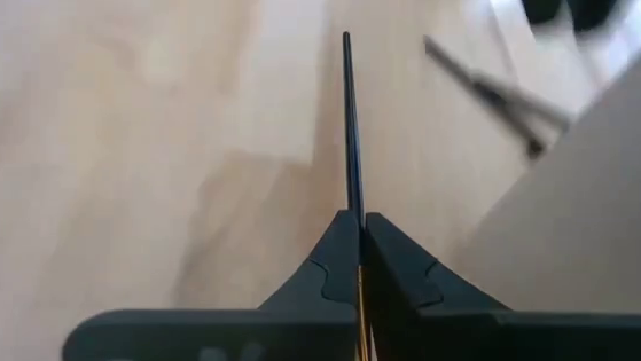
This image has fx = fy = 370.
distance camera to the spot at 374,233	0.089 meters
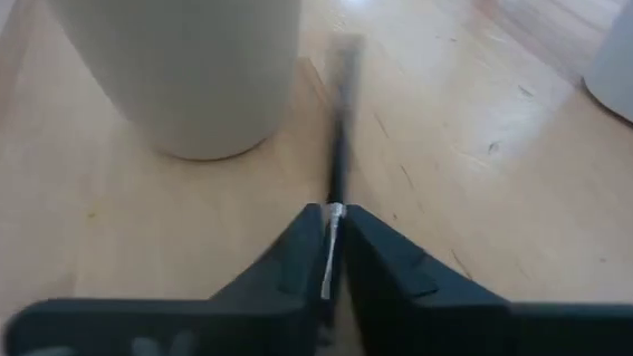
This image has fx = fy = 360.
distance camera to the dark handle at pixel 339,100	0.132 meters
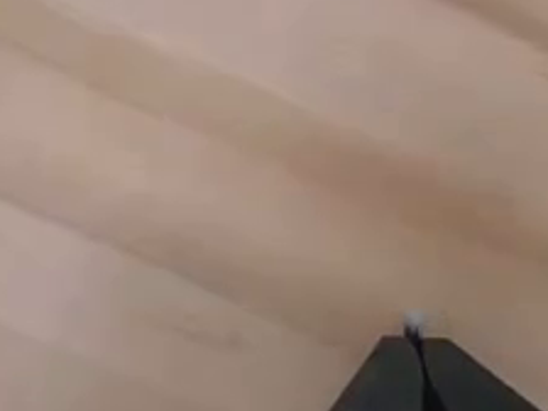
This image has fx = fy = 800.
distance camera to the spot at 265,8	0.113 meters
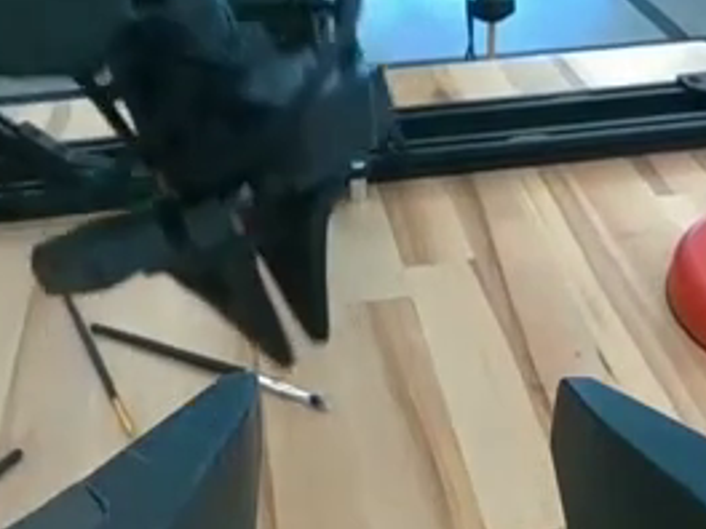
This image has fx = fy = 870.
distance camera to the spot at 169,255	0.341 meters
